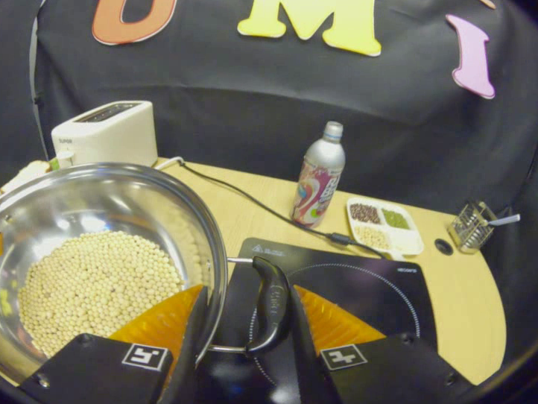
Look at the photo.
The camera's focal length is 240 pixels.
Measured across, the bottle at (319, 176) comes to 6 cm.
